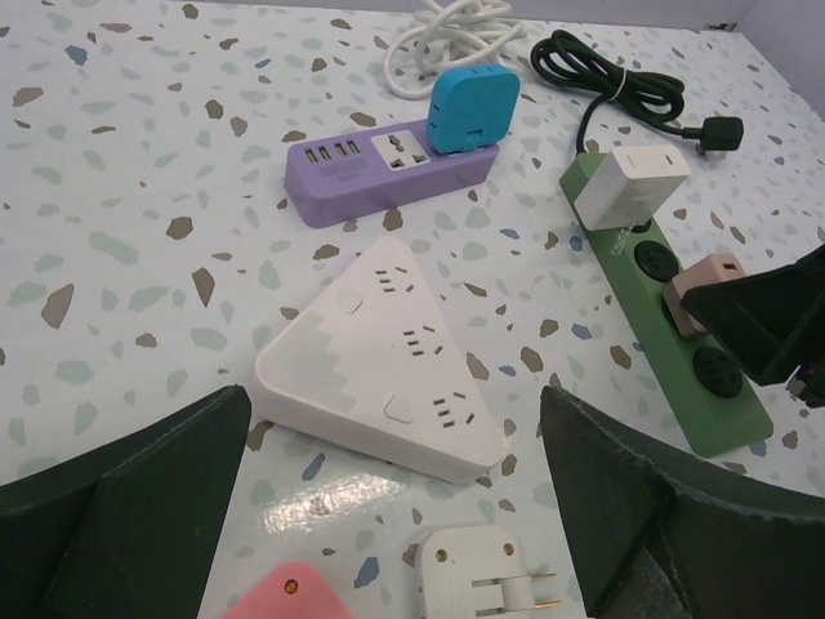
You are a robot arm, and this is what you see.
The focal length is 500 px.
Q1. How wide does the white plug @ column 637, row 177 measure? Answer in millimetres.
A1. 75 millimetres

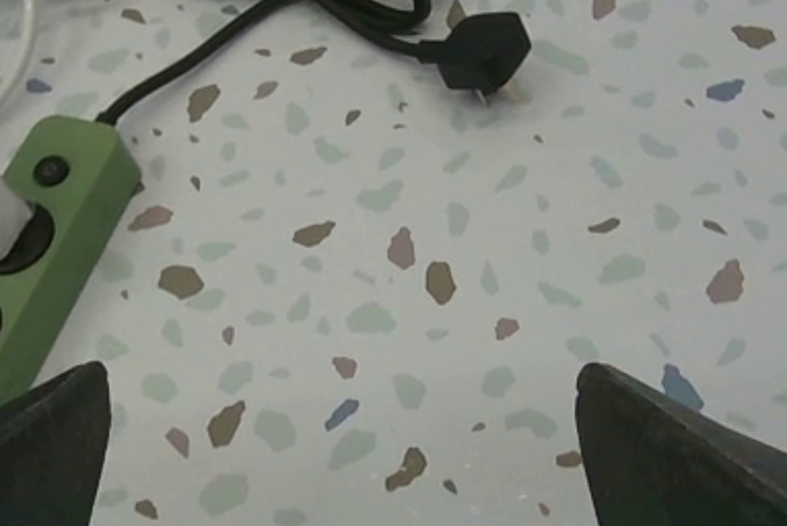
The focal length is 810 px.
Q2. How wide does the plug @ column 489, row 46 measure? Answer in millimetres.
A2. 40 millimetres

